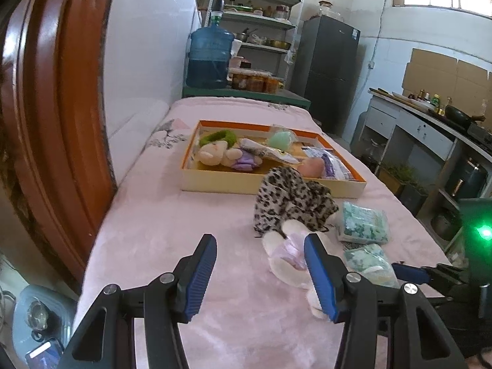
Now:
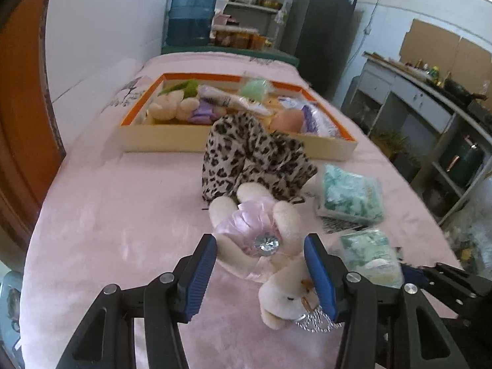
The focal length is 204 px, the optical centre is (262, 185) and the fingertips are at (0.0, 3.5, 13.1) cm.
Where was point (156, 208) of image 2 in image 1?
[220, 236]
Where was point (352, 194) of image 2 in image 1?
[364, 223]
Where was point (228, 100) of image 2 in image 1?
[264, 151]
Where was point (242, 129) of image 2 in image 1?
[286, 180]
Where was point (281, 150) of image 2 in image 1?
[314, 196]
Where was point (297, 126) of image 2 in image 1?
[319, 172]
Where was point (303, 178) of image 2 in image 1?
[327, 215]
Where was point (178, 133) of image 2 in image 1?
[230, 179]
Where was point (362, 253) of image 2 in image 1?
[361, 262]
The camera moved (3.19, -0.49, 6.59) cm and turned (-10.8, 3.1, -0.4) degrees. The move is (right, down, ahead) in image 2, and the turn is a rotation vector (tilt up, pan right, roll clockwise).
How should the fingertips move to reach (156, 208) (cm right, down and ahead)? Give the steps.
In image 1: (220, 236)
Lens distortion: too large to triangulate
Depth ≈ 15.7 cm
Right of the camera ≈ -9.1 cm
Down from the camera ≈ 2.0 cm
From the fingertips = (right, down, depth) - fingertips = (-9.1, 2.0, 15.7) - (0.0, 3.5, 13.1) = (-9.1, -1.5, 2.6) cm
Would closing now pinch that exact spot? no
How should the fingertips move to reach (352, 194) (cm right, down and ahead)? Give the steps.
In image 1: (364, 223)
Lens distortion: too large to triangulate
Depth ≈ 18.5 cm
Right of the camera ≈ 8.8 cm
Down from the camera ≈ 0.9 cm
From the fingertips = (right, down, depth) - fingertips = (8.8, 0.9, 18.5) - (0.0, 3.5, 13.1) = (8.8, -2.6, 5.4) cm
Would closing now pinch that exact spot? no
